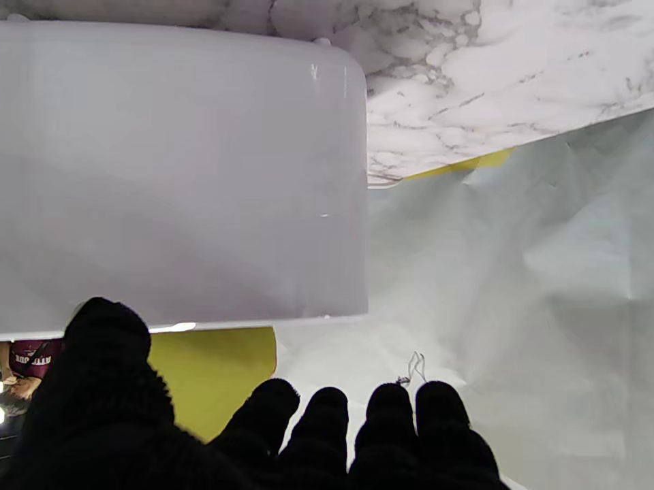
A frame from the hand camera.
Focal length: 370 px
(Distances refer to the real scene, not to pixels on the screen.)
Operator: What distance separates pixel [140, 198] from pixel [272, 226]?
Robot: Somewhere around 64mm.
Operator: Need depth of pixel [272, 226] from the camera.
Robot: Close to 188mm.
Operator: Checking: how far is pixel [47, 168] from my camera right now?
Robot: Pixel [47, 168] sits about 163mm away.
